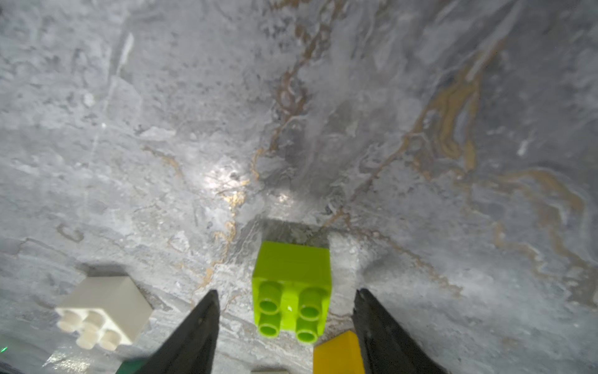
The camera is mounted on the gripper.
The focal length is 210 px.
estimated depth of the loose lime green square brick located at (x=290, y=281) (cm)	8
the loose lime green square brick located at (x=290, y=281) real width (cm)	3
